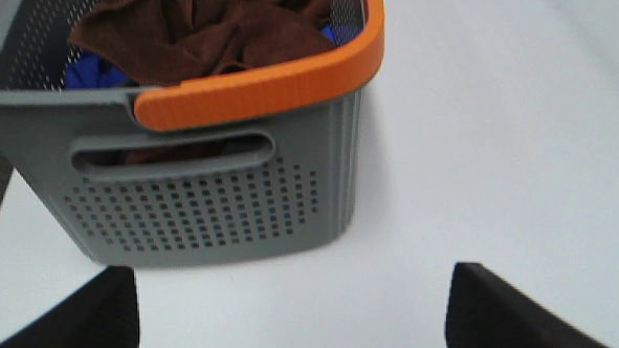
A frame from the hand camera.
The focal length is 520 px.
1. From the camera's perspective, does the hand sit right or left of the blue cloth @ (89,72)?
Right.
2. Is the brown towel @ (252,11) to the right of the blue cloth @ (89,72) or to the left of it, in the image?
Right.
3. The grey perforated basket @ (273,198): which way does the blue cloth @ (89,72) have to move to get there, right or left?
Right.
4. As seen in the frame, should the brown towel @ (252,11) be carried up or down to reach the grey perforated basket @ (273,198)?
Down.
